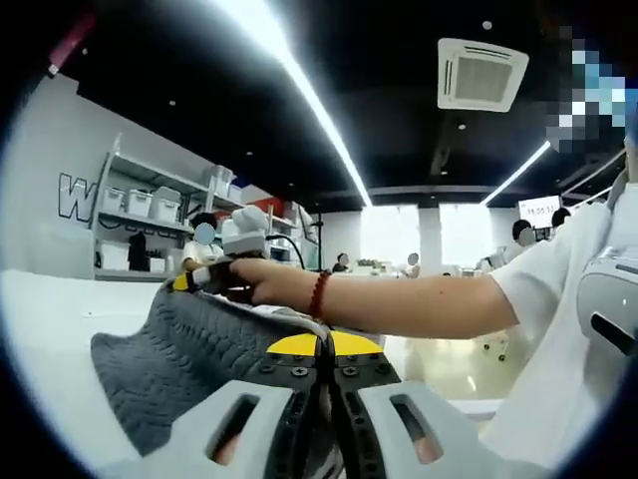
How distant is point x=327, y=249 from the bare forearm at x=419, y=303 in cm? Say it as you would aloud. five hundred twenty-six centimetres
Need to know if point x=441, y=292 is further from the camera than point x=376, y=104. no
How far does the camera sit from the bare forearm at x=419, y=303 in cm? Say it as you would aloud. twenty-one centimetres
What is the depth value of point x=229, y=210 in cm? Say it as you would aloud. three hundred twenty-seven centimetres
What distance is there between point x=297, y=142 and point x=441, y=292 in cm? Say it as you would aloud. three hundred seventeen centimetres
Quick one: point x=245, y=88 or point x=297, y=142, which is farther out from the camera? point x=297, y=142
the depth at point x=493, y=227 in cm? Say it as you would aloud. four hundred thirty-four centimetres
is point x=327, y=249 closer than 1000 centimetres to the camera yes
